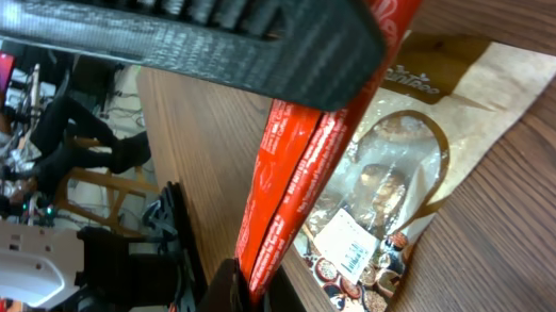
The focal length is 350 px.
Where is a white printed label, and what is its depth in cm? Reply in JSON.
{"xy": [346, 244], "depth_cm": 26.6}
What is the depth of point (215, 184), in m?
0.477
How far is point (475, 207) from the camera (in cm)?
23.3
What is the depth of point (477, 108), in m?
0.227
